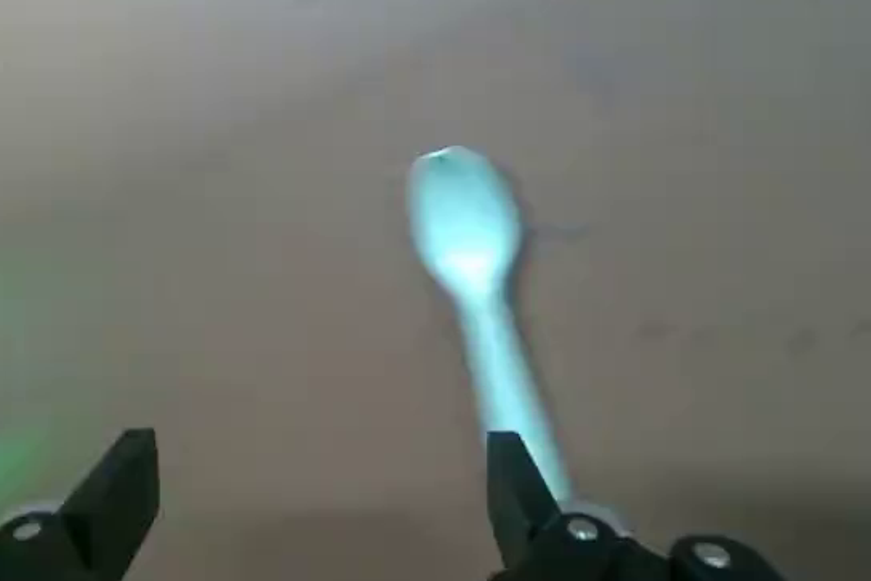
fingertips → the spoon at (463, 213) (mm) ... 96
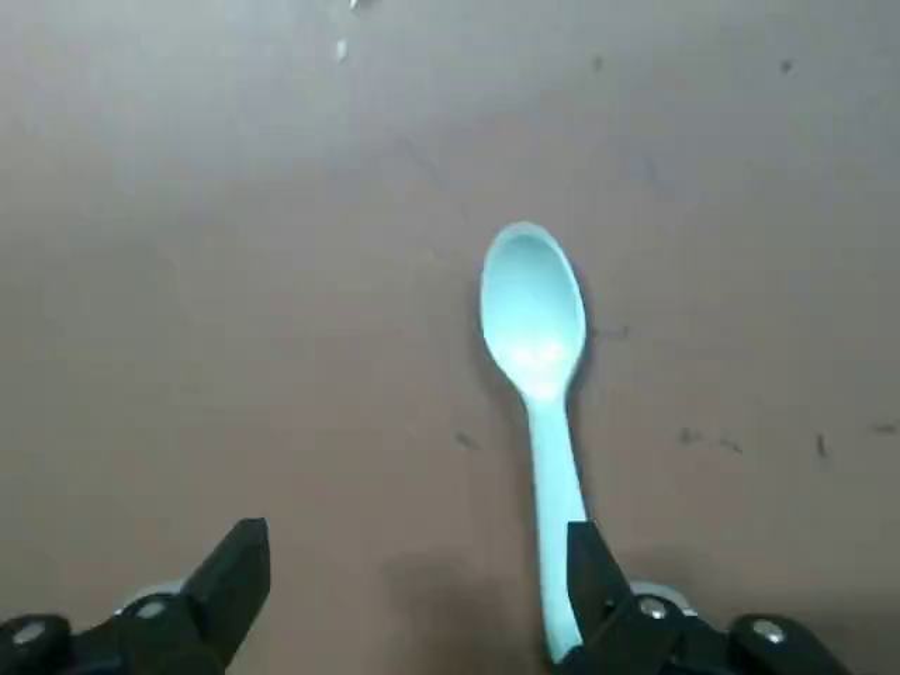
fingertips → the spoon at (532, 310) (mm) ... 77
